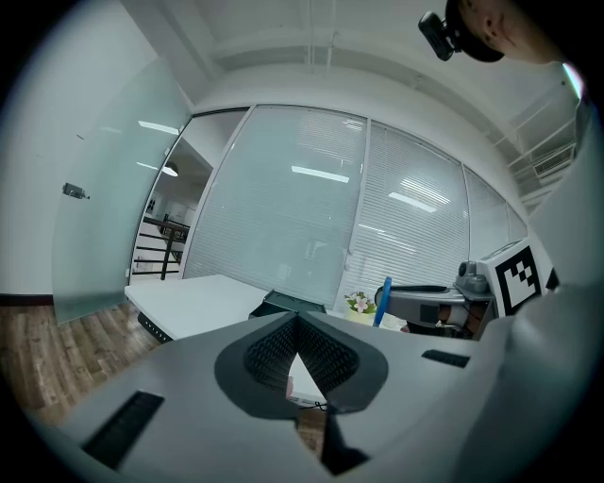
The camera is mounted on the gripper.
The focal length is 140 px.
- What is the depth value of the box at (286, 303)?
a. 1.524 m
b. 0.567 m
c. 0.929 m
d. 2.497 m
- b
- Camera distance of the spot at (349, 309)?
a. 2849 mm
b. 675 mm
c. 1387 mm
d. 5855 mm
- b
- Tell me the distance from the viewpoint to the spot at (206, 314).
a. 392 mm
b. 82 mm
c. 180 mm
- a
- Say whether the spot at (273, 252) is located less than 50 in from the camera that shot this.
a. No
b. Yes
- b
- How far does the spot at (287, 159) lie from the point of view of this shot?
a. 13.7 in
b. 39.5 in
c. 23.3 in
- b
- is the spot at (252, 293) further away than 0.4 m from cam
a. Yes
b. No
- a
